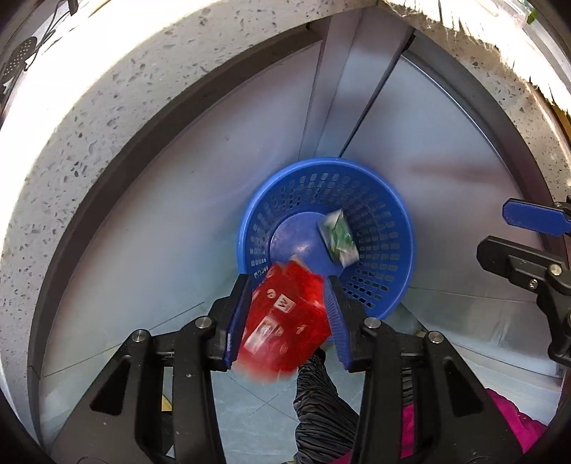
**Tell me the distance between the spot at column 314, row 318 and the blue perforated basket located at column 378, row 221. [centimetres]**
26.6 cm

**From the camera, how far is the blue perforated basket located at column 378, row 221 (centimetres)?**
33.9 cm

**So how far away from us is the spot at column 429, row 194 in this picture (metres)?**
0.227 m

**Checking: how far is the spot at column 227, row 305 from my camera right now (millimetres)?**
87 mm

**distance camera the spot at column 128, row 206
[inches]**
4.2 in

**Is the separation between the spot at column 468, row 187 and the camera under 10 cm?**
nope

